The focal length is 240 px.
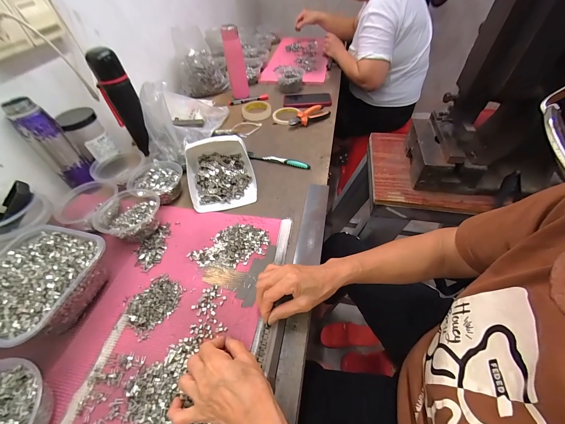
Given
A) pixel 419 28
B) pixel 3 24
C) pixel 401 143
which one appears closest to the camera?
pixel 3 24

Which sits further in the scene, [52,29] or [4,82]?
[52,29]

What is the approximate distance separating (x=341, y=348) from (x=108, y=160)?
1004 millimetres

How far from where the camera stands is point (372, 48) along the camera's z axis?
0.878 metres

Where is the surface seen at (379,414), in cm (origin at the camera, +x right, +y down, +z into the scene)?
(18.1, 37.7, 45.0)

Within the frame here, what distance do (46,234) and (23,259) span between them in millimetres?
49

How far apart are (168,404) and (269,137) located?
2.121ft

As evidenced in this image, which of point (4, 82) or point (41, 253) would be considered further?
point (4, 82)

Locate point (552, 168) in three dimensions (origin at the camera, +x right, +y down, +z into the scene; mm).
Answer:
(604, -97, 539)

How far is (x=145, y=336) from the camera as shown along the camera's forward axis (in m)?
0.372

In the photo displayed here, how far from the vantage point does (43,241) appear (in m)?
0.417

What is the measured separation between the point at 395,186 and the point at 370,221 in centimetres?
11.2

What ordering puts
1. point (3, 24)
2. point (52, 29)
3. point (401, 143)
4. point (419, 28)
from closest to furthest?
point (3, 24)
point (52, 29)
point (401, 143)
point (419, 28)

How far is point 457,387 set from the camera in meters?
0.266

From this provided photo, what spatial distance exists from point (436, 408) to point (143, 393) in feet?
1.199

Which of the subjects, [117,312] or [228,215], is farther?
[228,215]

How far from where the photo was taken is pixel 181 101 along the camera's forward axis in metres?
0.824

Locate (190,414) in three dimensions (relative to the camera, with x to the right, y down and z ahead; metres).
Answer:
(-0.106, 0.233, 0.278)

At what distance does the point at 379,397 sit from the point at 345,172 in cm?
119.5

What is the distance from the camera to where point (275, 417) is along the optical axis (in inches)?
10.17

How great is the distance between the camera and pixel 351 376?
526 mm

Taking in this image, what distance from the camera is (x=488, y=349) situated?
0.840 ft

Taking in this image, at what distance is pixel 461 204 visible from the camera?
565 millimetres
